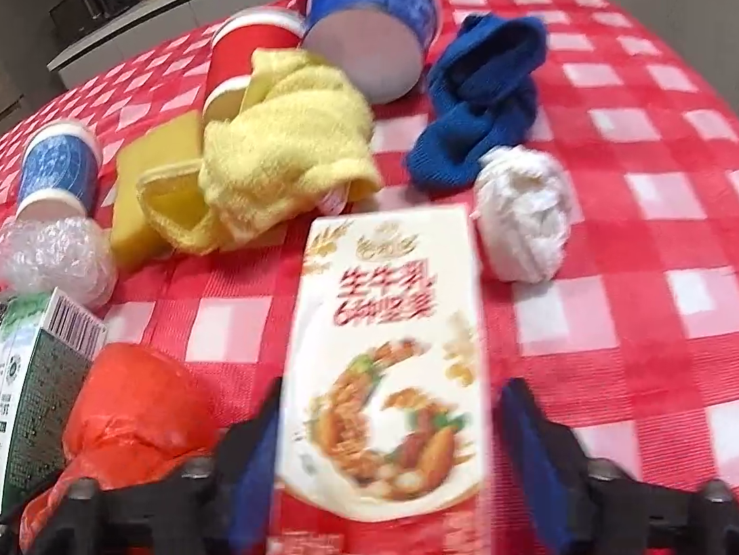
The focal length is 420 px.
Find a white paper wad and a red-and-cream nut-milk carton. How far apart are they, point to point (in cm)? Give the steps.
White paper wad: at (523, 218), depth ≈ 12.7 cm
Red-and-cream nut-milk carton: at (394, 368), depth ≈ 10.1 cm
Offset across the image ≈ 5.8 cm
Depth offset = 12.7 − 10.1 = 2.6 cm
Total distance = √(offset across the image² + depth offset²) = √(5.8² + 2.6²) = 6.4 cm
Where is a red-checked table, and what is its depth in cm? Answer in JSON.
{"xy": [733, 286], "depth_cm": 12.6}
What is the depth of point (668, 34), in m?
1.322
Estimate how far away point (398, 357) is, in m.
0.102
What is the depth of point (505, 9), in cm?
30.3
